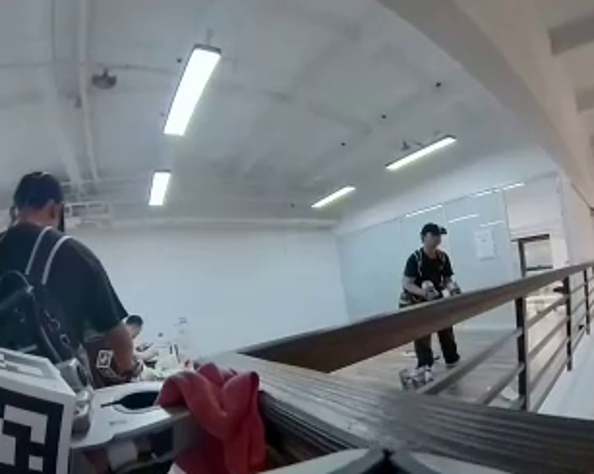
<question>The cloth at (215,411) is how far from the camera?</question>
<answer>8.6 inches</answer>
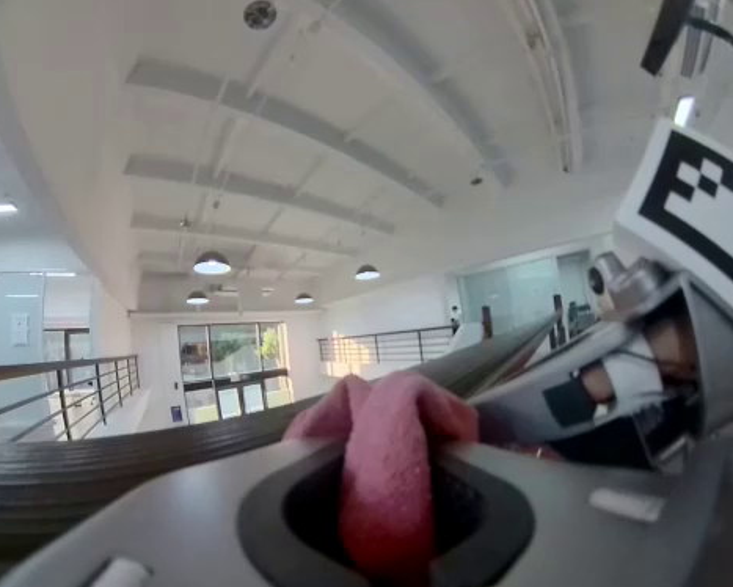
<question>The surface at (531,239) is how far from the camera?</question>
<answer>159.5 inches</answer>
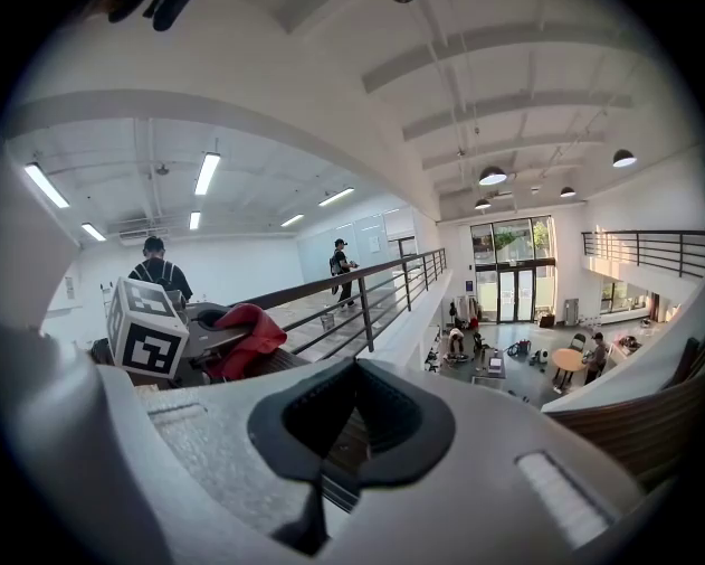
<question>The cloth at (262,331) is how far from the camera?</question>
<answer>9.0 inches</answer>
